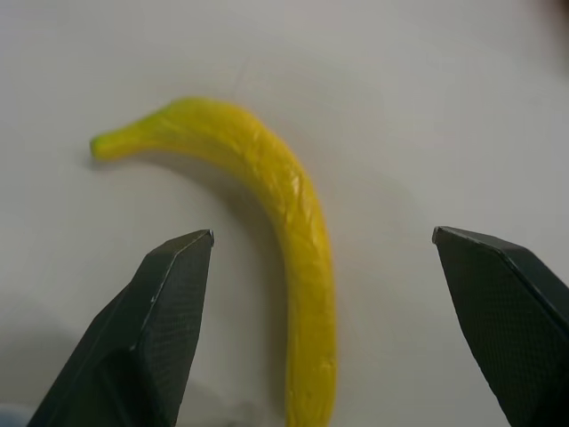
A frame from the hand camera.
- viewer distance to point (240, 406): 5 inches.
- point (240, 406) to the banana at (297, 231) straight line: 3 inches.
- the banana at (297, 231) distance from viewpoint: 5 inches.
- farther from lens, point (328, 351) or point (521, 408): Point (328, 351).
- camera range to point (265, 277): 6 inches.
- depth reading for point (131, 164): 6 inches.
